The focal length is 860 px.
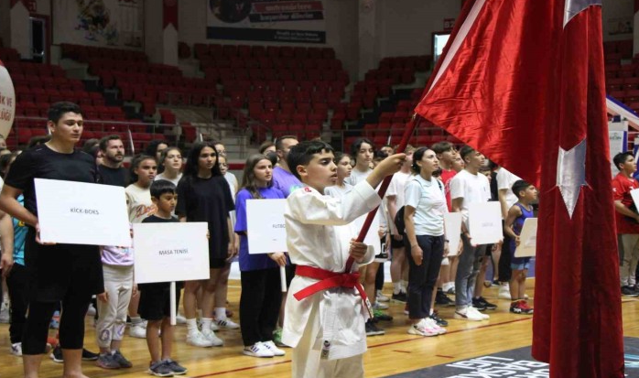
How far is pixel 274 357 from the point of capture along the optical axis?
267 inches

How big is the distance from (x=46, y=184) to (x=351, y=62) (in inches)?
836

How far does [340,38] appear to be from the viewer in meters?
26.0

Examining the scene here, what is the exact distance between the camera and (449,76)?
141 inches

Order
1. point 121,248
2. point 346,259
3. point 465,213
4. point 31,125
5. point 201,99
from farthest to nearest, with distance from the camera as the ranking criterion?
point 201,99, point 31,125, point 465,213, point 121,248, point 346,259

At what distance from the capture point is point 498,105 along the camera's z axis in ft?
11.5

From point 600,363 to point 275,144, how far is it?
5.35 metres

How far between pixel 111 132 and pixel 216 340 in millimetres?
11595

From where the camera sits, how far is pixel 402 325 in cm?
827

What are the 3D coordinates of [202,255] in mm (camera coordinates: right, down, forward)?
(-868, 497, 6365)

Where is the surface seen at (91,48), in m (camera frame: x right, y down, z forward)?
(-5.89, -3.61, 22.08)

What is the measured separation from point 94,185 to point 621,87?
16606mm

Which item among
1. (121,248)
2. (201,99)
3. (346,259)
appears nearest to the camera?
(346,259)

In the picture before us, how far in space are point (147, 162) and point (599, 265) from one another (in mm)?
4259

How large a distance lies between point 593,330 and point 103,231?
316 centimetres

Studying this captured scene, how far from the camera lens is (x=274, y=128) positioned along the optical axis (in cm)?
2107

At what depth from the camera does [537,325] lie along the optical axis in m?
3.52

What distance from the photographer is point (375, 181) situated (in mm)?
3621

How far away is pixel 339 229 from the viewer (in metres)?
4.17

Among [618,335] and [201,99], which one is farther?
[201,99]

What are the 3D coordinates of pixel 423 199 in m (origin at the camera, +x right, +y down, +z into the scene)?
(0.95, 0.10, 7.81)

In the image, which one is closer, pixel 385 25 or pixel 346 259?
pixel 346 259

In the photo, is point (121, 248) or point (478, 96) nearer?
point (478, 96)
